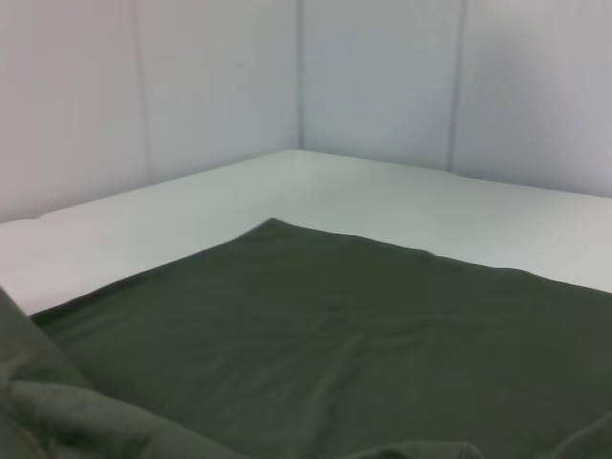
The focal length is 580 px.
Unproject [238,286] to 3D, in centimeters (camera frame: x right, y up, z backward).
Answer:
(-7.9, -5.9, -62.7)

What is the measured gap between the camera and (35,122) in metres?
0.885

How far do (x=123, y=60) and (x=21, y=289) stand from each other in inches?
18.57

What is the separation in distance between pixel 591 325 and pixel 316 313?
0.816ft

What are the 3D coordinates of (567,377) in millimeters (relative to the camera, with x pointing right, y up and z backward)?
(197, -112, -451)

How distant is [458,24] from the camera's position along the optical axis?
994 millimetres

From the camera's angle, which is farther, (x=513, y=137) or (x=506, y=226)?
(x=513, y=137)

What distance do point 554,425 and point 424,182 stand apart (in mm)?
651

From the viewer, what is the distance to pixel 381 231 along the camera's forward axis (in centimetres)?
78.0

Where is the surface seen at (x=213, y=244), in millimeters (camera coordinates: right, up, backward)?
(-128, -16, -754)

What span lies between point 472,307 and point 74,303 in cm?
39.5

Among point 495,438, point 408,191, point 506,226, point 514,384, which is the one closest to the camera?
point 495,438

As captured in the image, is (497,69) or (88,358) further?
(497,69)

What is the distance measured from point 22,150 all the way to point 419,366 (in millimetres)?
704

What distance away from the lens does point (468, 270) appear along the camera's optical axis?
2.137 ft

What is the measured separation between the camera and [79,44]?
90.3 centimetres

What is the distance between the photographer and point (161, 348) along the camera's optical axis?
50.8 centimetres

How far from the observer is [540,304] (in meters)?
0.568

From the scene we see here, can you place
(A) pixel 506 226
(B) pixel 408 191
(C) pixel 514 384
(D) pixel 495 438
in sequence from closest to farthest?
(D) pixel 495 438, (C) pixel 514 384, (A) pixel 506 226, (B) pixel 408 191

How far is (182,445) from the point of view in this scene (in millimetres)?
363

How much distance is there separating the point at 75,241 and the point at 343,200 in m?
0.401

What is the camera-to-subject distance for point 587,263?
662 mm
